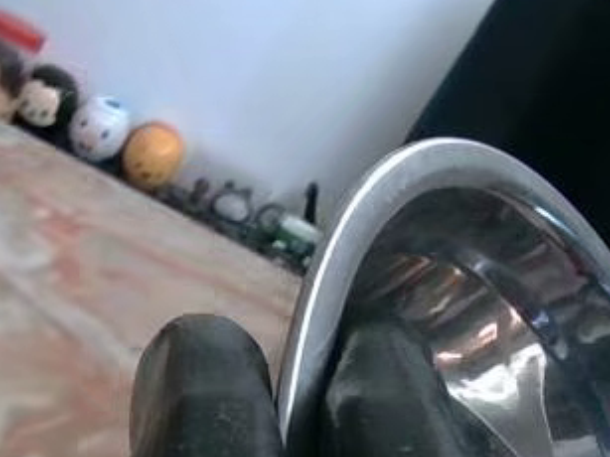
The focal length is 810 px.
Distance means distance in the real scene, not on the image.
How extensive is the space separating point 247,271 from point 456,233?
0.620m

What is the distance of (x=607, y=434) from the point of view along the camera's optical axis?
0.595 ft

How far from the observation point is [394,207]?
119 mm

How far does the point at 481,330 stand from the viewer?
17.2 cm

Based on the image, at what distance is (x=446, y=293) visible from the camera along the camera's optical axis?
0.164 metres

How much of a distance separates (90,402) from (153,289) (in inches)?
7.61

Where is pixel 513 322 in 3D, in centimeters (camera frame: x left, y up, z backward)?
(-4.4, -2.1, -17.6)

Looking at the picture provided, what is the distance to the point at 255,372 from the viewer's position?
0.264 ft

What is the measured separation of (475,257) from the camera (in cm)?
16.6

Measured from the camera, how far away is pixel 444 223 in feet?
0.498

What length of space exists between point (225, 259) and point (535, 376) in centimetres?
60.2

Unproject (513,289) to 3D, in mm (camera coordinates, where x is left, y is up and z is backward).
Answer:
(-43, -13, -173)

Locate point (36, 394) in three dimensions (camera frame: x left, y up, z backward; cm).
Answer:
(13.7, -8.5, -39.4)

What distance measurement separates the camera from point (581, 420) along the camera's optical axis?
7.13 inches

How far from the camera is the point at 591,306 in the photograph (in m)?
0.179
